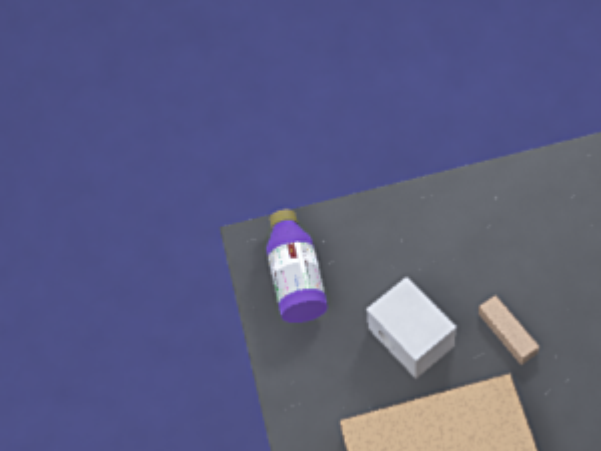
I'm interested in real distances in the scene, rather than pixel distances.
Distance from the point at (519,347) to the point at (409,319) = 4.9 in
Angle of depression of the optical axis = 61 degrees
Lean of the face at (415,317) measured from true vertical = 90 degrees
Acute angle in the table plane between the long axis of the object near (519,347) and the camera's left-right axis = 57 degrees
